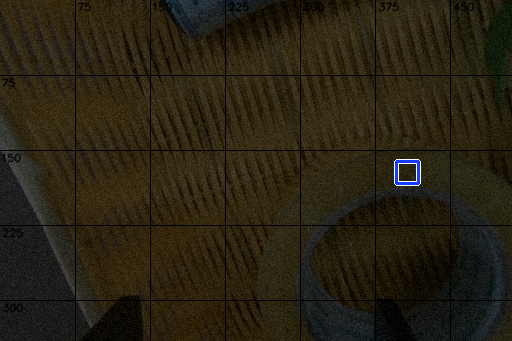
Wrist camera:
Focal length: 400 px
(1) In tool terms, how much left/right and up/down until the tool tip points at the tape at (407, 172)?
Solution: 0.054 meters right, 0.058 meters up
